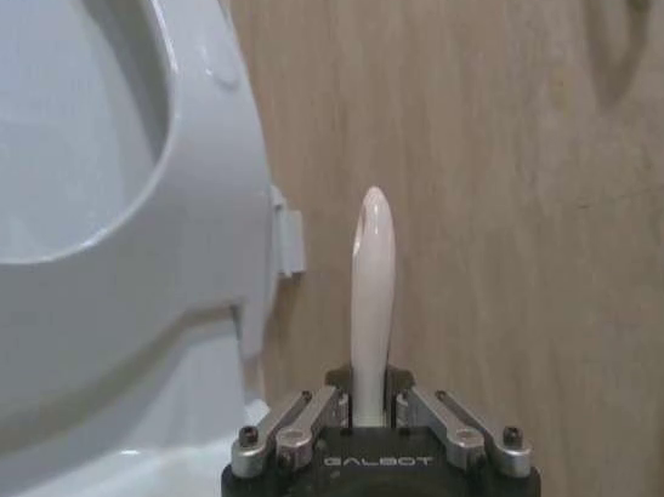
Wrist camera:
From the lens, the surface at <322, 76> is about 76.0cm away.
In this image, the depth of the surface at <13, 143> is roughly 30.3cm.
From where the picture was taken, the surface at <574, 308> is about 49.1cm away.
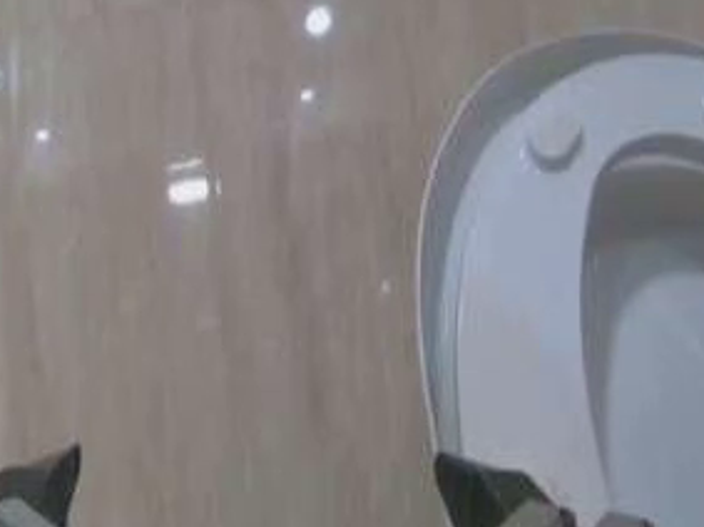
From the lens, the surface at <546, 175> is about 58.1cm away.
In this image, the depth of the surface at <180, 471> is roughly 80.6cm.
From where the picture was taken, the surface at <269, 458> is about 81.8cm away.
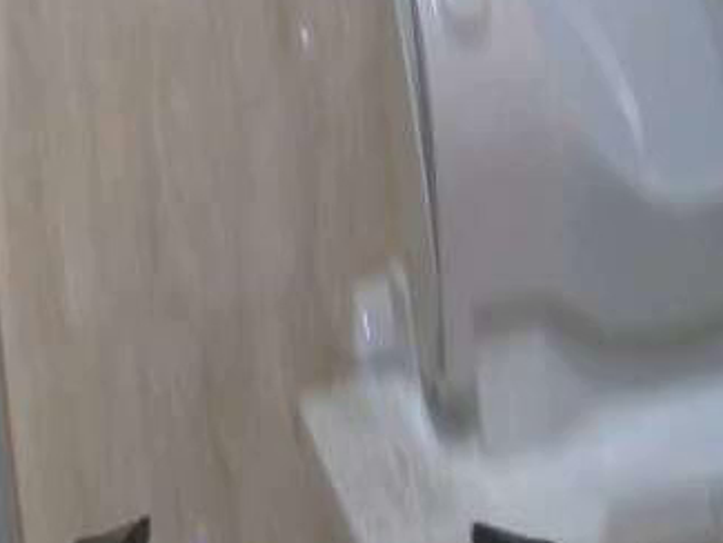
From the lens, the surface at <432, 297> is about 52.1cm away.
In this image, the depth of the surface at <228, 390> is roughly 80.9cm.
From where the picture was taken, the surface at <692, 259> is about 54.5cm away.
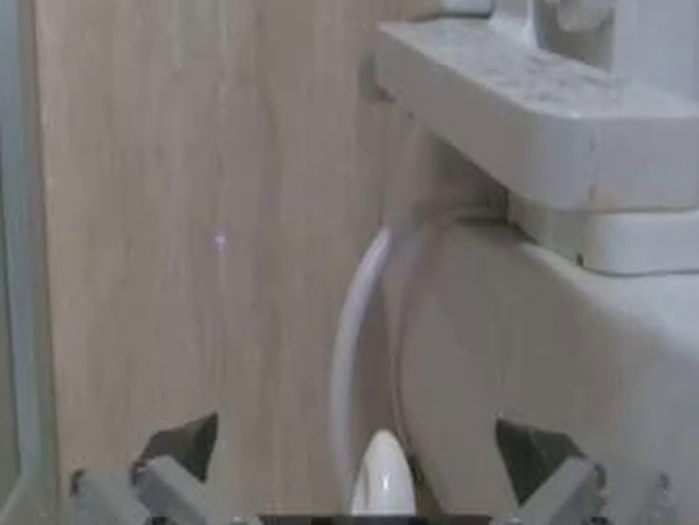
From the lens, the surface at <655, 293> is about 32.5cm away.
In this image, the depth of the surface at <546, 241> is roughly 40.5cm.
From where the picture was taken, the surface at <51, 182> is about 63.7cm away.
